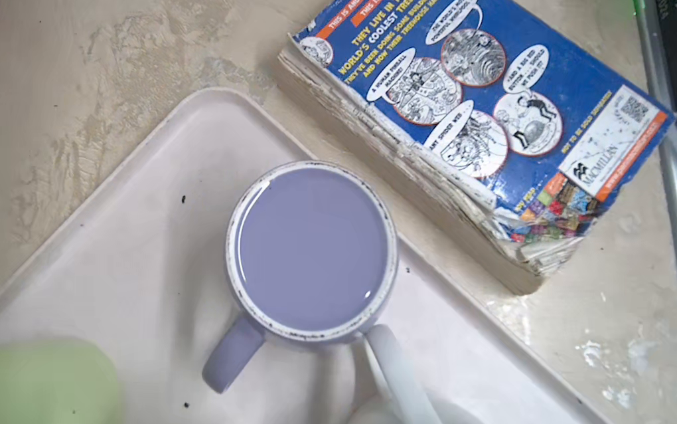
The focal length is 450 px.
The surface at <273, 110> has a depth from the camera of 30 cm.
Measured from the camera, the surface at <204, 417> is 25 cm away.
The picture puts the surface at <191, 324> at a depth of 26 cm.
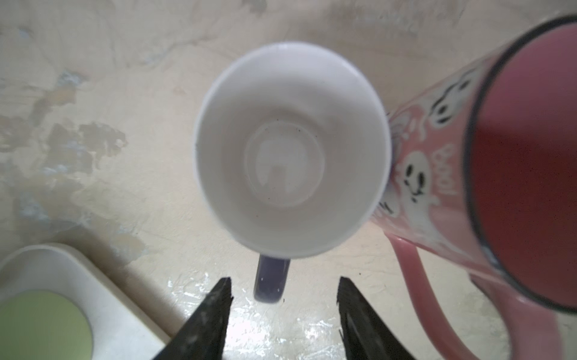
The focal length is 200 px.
The surface at <447, 225> has a depth from the camera of 7 cm.
Measured from the camera, the surface at <68, 102> is 16 cm away.
The picture puts the purple mug at <290, 149> at a depth of 17 cm.
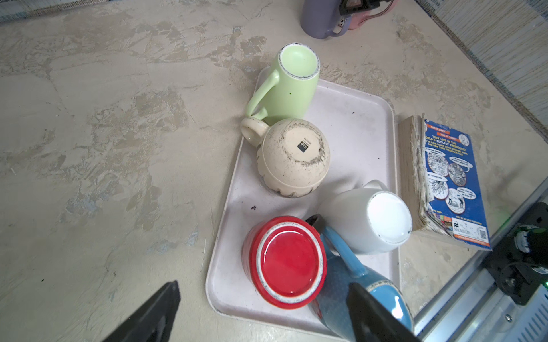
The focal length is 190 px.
The surface at <37, 111> has a depth from the camera of 29 cm.
Measured from the camera, the red mug at <286, 260> is 19 cm away.
The picture puts the surface at <434, 134> at a depth of 35 cm.
